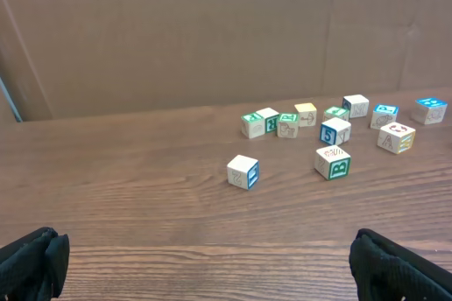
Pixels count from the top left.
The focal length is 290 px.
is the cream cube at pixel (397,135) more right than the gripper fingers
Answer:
Yep.
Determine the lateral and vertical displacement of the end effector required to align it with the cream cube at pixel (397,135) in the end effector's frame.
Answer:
10.6 in to the right and 3.4 in down.
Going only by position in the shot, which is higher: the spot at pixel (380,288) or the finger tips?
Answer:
The finger tips.
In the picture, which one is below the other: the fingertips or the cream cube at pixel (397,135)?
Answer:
The fingertips.
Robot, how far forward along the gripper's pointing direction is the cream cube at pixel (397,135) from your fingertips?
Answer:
11.0 in.
